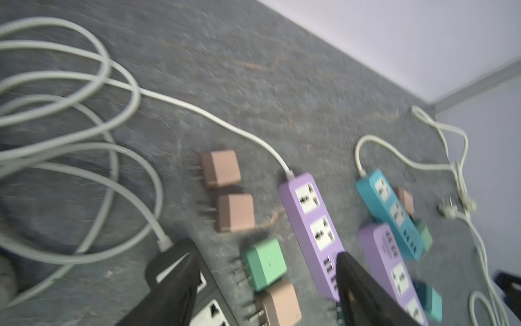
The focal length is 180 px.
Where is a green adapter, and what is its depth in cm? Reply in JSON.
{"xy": [263, 259], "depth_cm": 21.9}
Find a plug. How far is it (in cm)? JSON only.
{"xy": [275, 301], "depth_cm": 21.1}
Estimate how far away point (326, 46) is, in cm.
47.8
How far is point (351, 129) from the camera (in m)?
0.41
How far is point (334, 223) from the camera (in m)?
0.31
